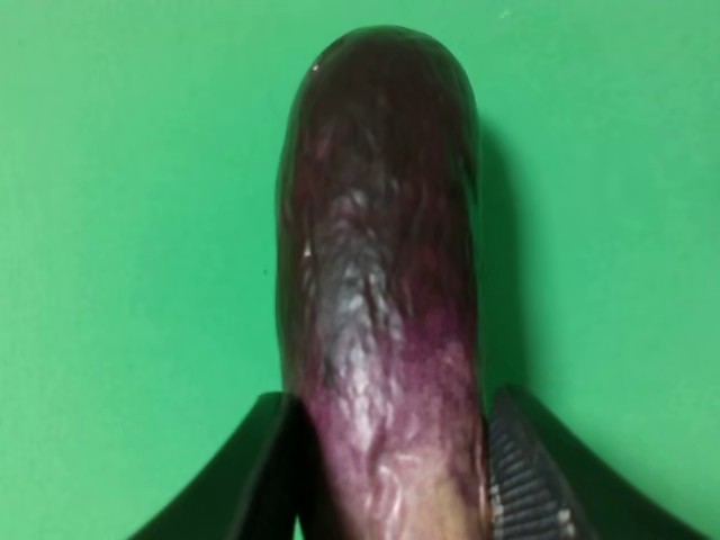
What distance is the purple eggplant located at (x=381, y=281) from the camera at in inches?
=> 4.1
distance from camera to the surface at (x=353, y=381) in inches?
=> 4.0
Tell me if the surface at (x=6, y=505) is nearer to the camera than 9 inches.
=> Yes.
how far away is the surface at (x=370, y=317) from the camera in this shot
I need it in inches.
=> 4.0
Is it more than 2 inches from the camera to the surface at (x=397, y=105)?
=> Yes.
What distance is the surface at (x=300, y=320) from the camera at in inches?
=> 4.2
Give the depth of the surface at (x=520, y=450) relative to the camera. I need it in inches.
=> 3.7
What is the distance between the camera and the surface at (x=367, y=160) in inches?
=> 4.2
